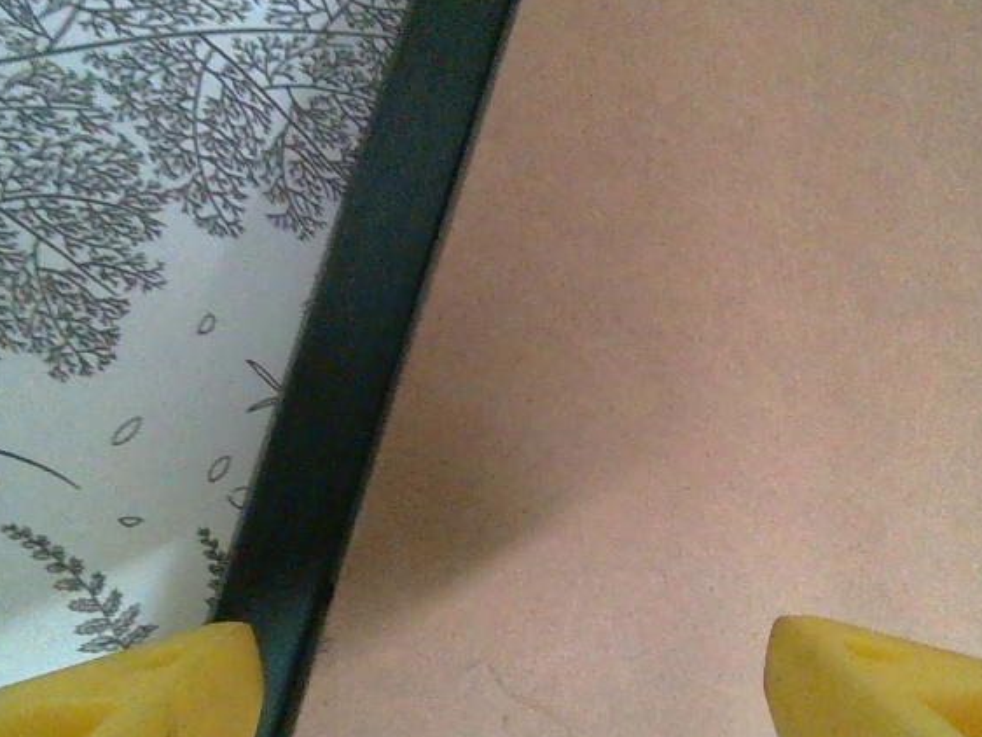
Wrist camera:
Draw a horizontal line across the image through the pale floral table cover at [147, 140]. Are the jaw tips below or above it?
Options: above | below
below
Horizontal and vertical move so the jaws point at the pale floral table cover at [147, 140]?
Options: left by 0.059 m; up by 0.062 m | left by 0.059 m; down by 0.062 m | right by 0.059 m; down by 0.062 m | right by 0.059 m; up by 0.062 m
left by 0.059 m; up by 0.062 m
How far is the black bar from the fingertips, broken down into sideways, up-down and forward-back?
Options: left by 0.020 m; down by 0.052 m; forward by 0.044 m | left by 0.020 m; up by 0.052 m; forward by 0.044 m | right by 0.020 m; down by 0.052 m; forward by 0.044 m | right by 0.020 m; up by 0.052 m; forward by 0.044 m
left by 0.020 m; up by 0.052 m; forward by 0.044 m
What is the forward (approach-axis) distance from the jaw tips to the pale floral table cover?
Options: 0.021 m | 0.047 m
0.047 m
